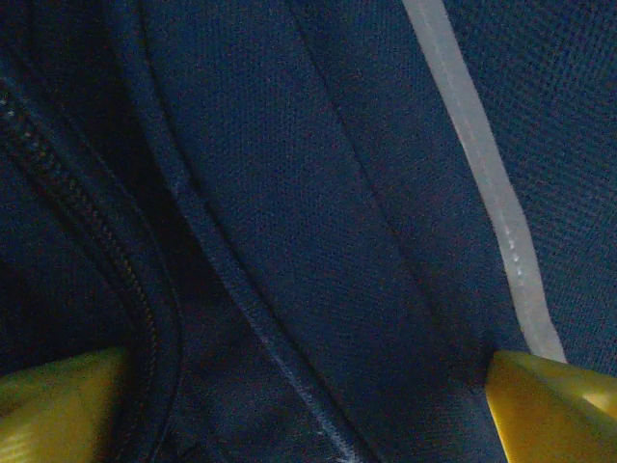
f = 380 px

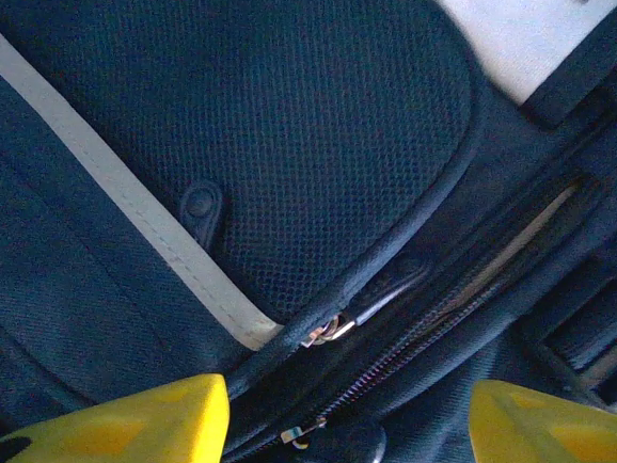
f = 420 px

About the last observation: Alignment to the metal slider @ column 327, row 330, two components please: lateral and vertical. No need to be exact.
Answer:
Left: 5 mm, up: 3 mm.
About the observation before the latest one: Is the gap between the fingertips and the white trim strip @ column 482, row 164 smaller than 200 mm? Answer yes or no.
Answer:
Yes.
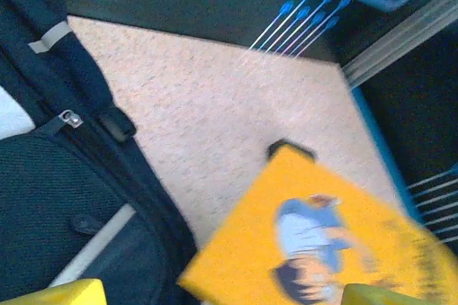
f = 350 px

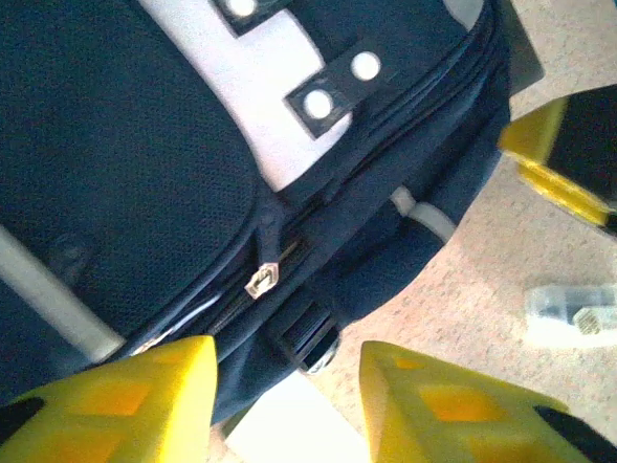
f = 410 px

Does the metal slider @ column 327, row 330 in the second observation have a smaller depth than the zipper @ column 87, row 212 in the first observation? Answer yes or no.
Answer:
No.
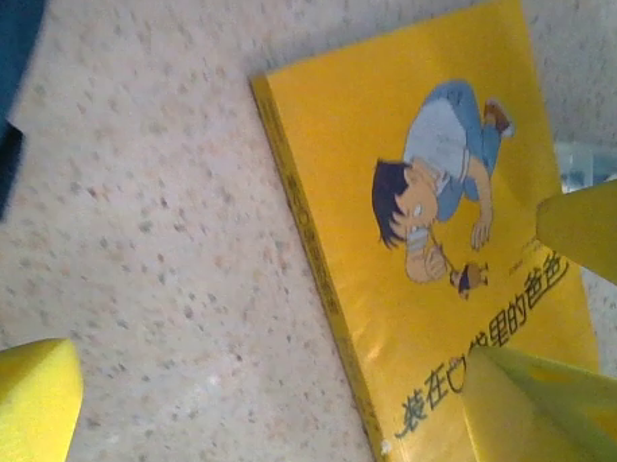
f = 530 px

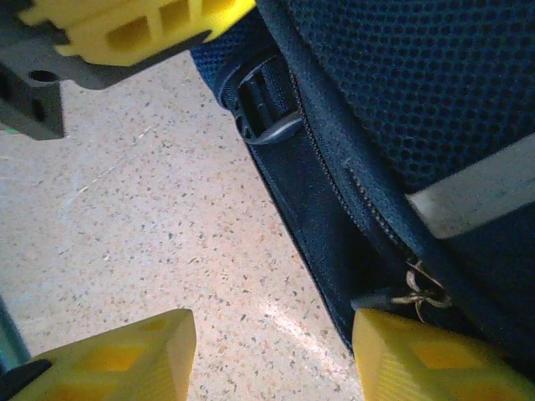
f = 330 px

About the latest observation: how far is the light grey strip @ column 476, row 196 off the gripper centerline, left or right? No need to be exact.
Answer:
Right: 32 mm.
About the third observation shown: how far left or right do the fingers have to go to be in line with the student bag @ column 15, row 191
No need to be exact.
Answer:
Left: 137 mm.
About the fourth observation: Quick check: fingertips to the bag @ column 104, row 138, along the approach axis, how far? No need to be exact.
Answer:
84 mm.
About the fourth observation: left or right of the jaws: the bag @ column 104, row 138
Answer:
Left.
